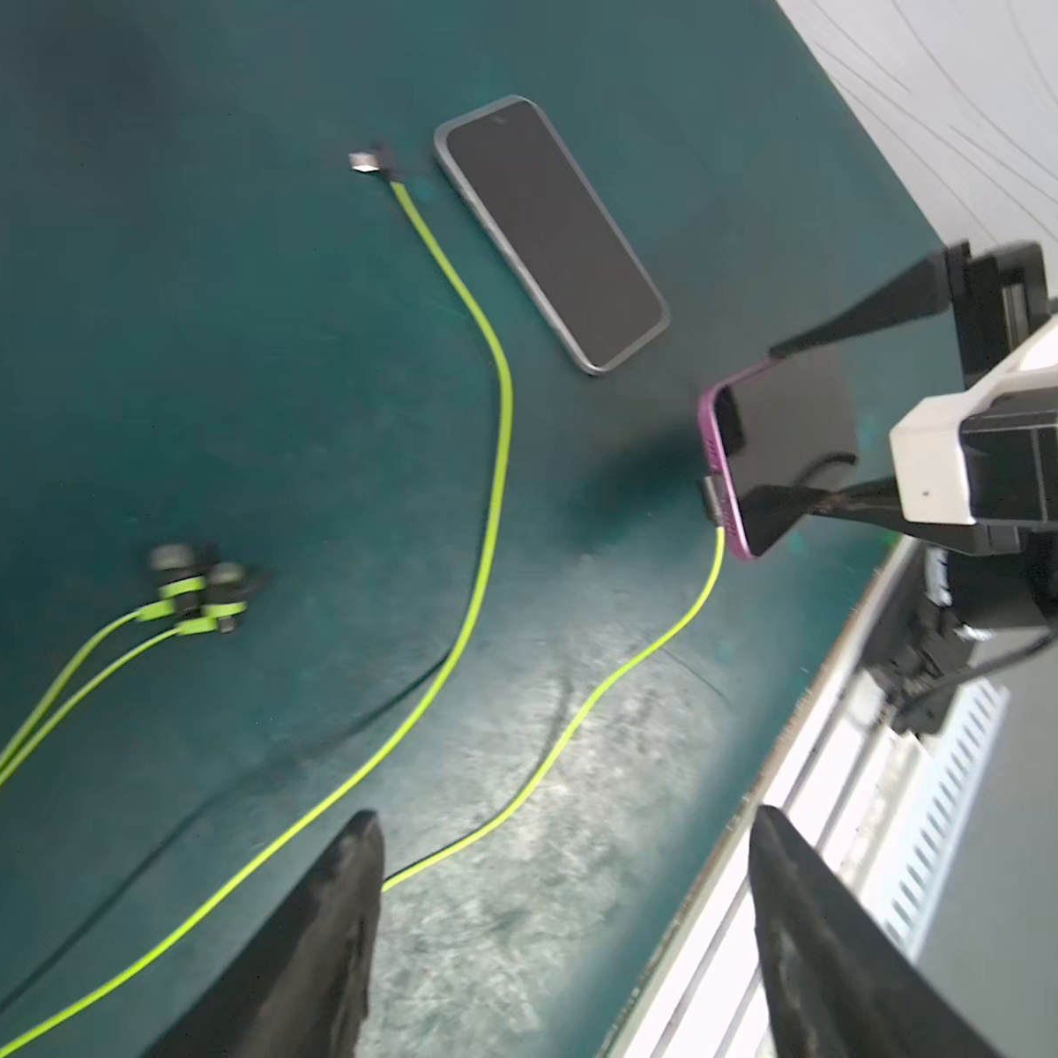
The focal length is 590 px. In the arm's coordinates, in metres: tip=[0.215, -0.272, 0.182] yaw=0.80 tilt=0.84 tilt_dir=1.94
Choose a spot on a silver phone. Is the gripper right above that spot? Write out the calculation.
Silver phone: pixel (506, 160)
Spot straight below the gripper: (392, 752)
Gap right in the picture: about 0.040 m
Gap up in the picture: about 0.290 m
Picture right, in the arm's axes = (cos(yaw), sin(yaw)) = (cos(0.80), sin(0.80)) = (0.697, 0.717)
Picture up, in the arm's axes = (-sin(yaw), cos(yaw)) = (-0.717, 0.697)
Move = gap right * picture right + gap up * picture up = 0.040 * (0.697, 0.717) + 0.290 * (-0.717, 0.697) = (-0.180, 0.231) m
Goal = tip + move = (0.215, -0.272) + (-0.180, 0.231) = (0.035, -0.041) m
Distance to move = sqrt((-0.180)^2 + 0.231^2) = 0.293 m
Lined up (within 0.02 m)? 0.293 >= 0.02, so no
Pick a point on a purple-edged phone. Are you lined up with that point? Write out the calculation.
Purple-edged phone: pixel (777, 420)
Spot straight below the gripper: (392, 752)
Gap right in the picture: about 0.153 m
Gap up in the picture: about 0.135 m
Picture right, in the arm's axes = (cos(yaw), sin(yaw)) = (cos(0.80), sin(0.80)) = (0.697, 0.717)
Picture up, in the arm's axes = (-sin(yaw), cos(yaw)) = (-0.717, 0.697)
Move = gap right * picture right + gap up * picture up = 0.153 * (0.697, 0.717) + 0.135 * (-0.717, 0.697) = (0.010, 0.204) m
Goal = tip + move = (0.215, -0.272) + (0.010, 0.204) = (0.225, -0.068) m
Distance to move = sqrt(0.010^2 + 0.204^2) = 0.204 m
Lined up (within 0.02 m)? 0.204 >= 0.02, so no
